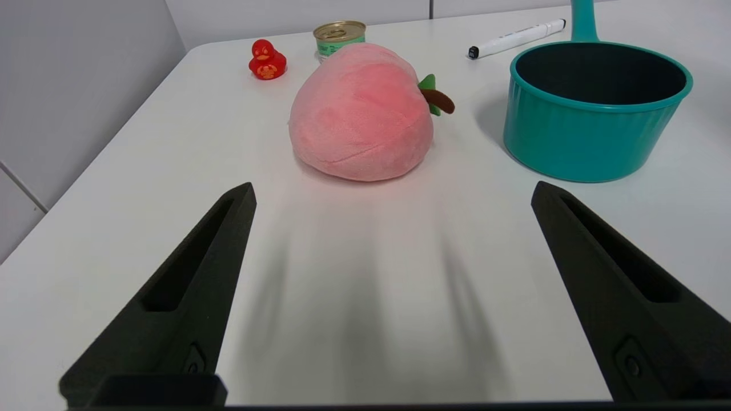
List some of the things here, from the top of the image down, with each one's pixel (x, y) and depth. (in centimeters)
tin can: [330, 37], 44.8 cm
white marker pen: [511, 40], 44.7 cm
red rubber duck: [267, 63], 43.6 cm
teal saucepan: [585, 108], 22.2 cm
pink peach plush toy: [364, 115], 23.2 cm

